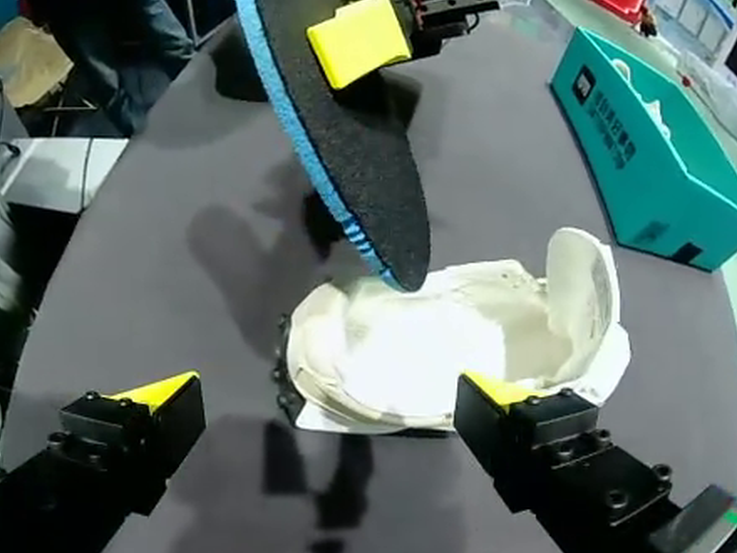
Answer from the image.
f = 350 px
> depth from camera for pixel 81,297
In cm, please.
24.3cm.
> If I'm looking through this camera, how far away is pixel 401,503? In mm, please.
About 221mm from the camera.
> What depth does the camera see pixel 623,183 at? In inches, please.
It's about 14.3in away.
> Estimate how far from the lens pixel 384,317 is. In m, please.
Its depth is about 0.207m.
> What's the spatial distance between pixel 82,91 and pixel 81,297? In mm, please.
roughly 1857mm
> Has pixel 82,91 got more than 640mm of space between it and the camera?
yes
